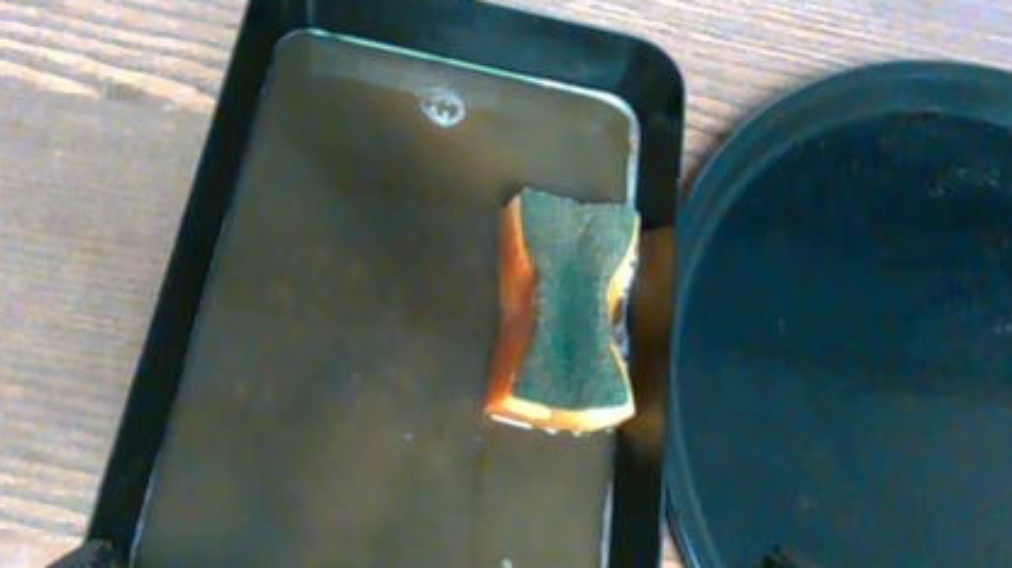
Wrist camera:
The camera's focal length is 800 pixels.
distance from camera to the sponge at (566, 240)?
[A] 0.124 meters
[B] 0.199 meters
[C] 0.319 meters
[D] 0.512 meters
[C]
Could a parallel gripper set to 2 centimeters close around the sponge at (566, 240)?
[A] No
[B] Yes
[A]
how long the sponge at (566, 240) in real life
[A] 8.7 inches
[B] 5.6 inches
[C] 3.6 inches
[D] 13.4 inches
[C]
